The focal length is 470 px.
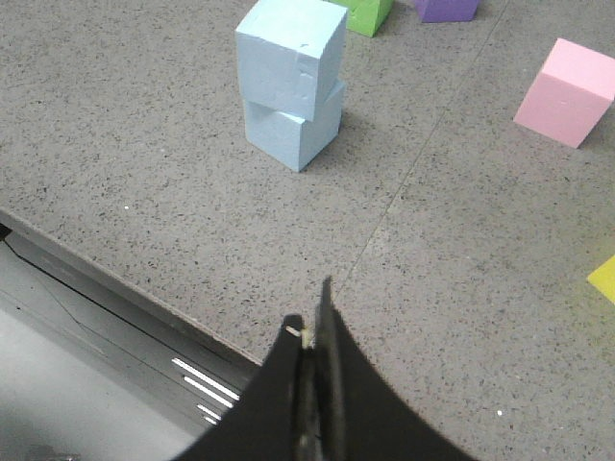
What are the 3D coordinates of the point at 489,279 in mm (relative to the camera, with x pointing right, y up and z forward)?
(140, -45, 360)

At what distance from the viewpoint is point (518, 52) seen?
52.0cm

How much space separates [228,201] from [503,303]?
22.4cm

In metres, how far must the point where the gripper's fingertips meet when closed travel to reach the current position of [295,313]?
0.220

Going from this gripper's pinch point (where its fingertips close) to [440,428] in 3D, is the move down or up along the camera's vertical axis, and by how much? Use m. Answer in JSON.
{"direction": "down", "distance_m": 0.099}

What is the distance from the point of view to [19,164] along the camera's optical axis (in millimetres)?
388

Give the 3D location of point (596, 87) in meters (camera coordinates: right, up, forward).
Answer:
(0.246, 0.111, 0.402)

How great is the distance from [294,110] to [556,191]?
0.241 meters

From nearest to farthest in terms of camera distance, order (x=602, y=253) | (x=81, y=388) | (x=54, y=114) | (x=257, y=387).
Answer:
(x=257, y=387)
(x=602, y=253)
(x=54, y=114)
(x=81, y=388)

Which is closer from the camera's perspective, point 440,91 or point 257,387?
point 257,387

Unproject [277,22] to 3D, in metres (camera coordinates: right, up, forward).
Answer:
(-0.019, 0.134, 0.324)

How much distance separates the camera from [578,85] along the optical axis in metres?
0.403

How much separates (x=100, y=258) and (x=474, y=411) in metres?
0.277

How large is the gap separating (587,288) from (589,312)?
0.020m

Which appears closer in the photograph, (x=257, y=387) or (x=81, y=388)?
(x=257, y=387)

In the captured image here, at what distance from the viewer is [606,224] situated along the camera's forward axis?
0.397m

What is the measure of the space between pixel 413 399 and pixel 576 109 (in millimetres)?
291

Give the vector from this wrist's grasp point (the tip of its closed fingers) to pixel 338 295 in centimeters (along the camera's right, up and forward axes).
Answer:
(2.2, -2.3, 22.8)

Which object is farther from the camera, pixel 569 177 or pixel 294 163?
pixel 569 177

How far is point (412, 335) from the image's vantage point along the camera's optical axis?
33.1cm

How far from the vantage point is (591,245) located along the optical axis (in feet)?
1.261

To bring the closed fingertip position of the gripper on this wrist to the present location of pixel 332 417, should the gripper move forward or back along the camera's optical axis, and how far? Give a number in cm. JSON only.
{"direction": "back", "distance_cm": 4.1}

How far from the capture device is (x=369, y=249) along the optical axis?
0.368 m

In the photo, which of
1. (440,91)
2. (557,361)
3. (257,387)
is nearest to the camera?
(257,387)

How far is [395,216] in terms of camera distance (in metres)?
0.386

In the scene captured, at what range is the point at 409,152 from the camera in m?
0.427

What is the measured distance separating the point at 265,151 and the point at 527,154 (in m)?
0.238
